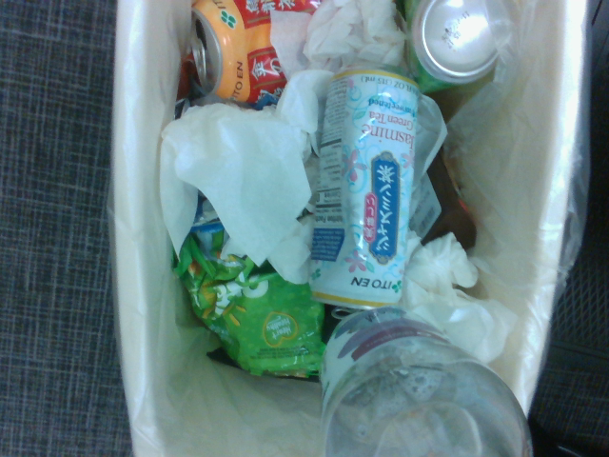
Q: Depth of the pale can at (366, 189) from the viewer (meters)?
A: approx. 0.328 m
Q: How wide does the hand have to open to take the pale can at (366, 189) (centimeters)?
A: approx. 5.5 cm
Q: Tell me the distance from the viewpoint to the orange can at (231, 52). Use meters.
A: approx. 0.346 m
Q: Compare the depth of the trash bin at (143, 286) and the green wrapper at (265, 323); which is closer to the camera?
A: the trash bin
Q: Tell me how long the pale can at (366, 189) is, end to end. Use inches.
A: approx. 5.4 in
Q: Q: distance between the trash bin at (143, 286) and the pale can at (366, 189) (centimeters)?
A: approx. 13.3 cm
